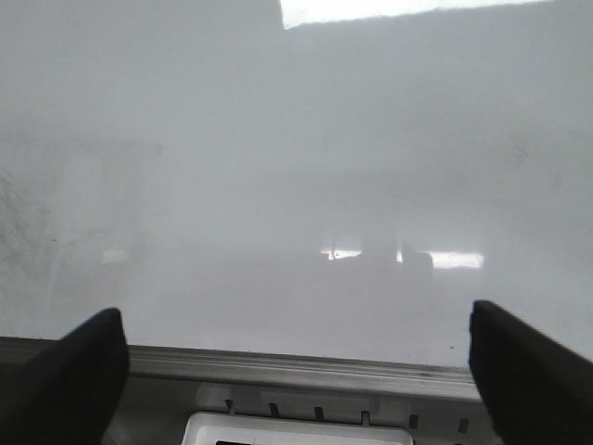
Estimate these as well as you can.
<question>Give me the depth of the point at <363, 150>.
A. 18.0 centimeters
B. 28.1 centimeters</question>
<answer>B</answer>
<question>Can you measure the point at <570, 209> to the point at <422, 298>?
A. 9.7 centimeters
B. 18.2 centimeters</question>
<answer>A</answer>
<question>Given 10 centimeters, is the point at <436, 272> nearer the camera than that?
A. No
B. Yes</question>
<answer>A</answer>
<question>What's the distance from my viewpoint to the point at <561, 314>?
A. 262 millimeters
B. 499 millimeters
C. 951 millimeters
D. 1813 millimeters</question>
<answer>A</answer>
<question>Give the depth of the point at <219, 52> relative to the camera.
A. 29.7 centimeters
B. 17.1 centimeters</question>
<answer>A</answer>
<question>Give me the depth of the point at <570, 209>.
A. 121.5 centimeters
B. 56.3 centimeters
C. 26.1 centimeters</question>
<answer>C</answer>
